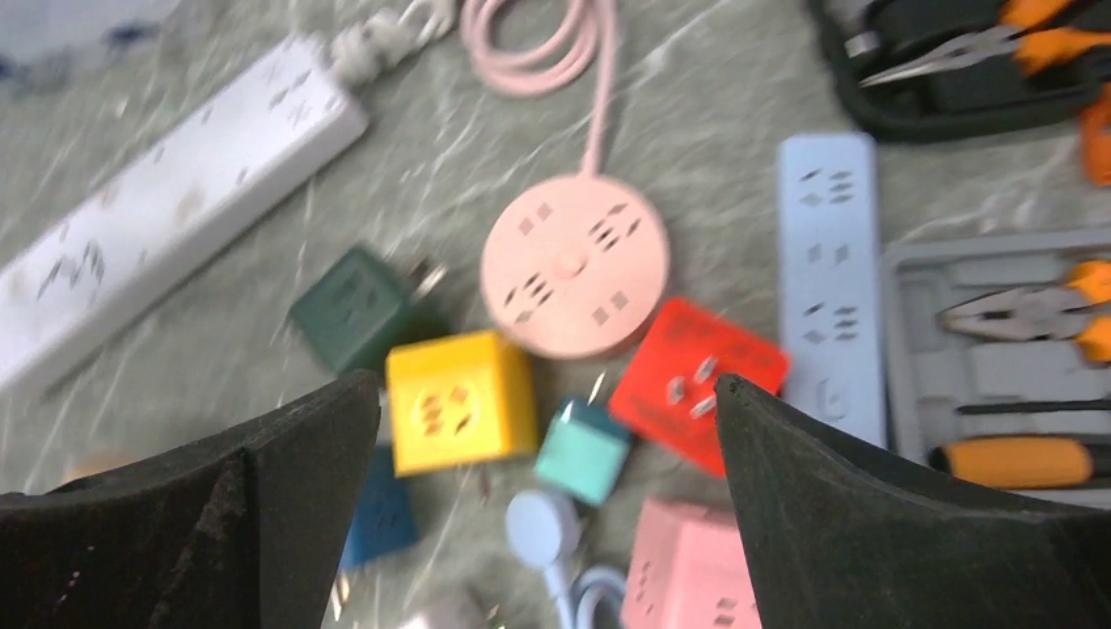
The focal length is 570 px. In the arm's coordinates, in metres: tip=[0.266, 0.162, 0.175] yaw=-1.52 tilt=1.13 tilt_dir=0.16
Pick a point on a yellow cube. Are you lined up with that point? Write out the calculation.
Yellow cube: at (456, 376)
Going straight down, the gripper lands at: (611, 411)
Offset right in the picture ~ -0.073 m
Offset up in the picture ~ 0.017 m
Picture right, in the arm's axes = (cos(yaw), sin(yaw)) = (cos(-1.52), sin(-1.52)) = (0.051, -0.999)
Picture up, in the arm's axes = (-sin(yaw), cos(yaw)) = (0.999, 0.051)
Move = offset right * picture right + offset up * picture up = -0.073 * (0.051, -0.999) + 0.017 * (0.999, 0.051) = (0.013, 0.074) m
New position = tip + move = (0.266, 0.162) + (0.013, 0.074) = (0.279, 0.236) m
Distance to move = sqrt(0.013**2 + 0.074**2) = 0.075 m
Lined up (within 0.02 m)? 0.075 >= 0.02, so no
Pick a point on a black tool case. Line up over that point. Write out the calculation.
Black tool case: at (974, 101)
Going straight down, the gripper lands at: (611, 411)
Offset right in the picture ~ 0.180 m
Offset up in the picture ~ 0.151 m
Picture right, in the arm's axes = (cos(yaw), sin(yaw)) = (cos(-1.52), sin(-1.52)) = (0.051, -0.999)
Picture up, in the arm's axes = (-sin(yaw), cos(yaw)) = (0.999, 0.051)
Move = offset right * picture right + offset up * picture up = 0.180 * (0.051, -0.999) + 0.151 * (0.999, 0.051) = (0.160, -0.172) m
New position = tip + move = (0.266, 0.162) + (0.160, -0.172) = (0.426, -0.010) m
Distance to move = sqrt(0.160**2 + (-0.172)**2) = 0.235 m
Lined up already (within 0.02 m)? 0.235 >= 0.02, so no
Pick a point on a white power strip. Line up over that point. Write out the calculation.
White power strip: at (283, 118)
Going straight down, the gripper lands at: (611, 411)
Offset right in the picture ~ -0.210 m
Offset up in the picture ~ 0.187 m
Picture right, in the arm's axes = (cos(yaw), sin(yaw)) = (cos(-1.52), sin(-1.52)) = (0.051, -0.999)
Picture up, in the arm's axes = (-sin(yaw), cos(yaw)) = (0.999, 0.051)
Move = offset right * picture right + offset up * picture up = -0.210 * (0.051, -0.999) + 0.187 * (0.999, 0.051) = (0.176, 0.219) m
New position = tip + move = (0.266, 0.162) + (0.176, 0.219) = (0.442, 0.381) m
Distance to move = sqrt(0.176**2 + 0.219**2) = 0.281 m
Lined up already (within 0.02 m)? 0.281 >= 0.02, so no
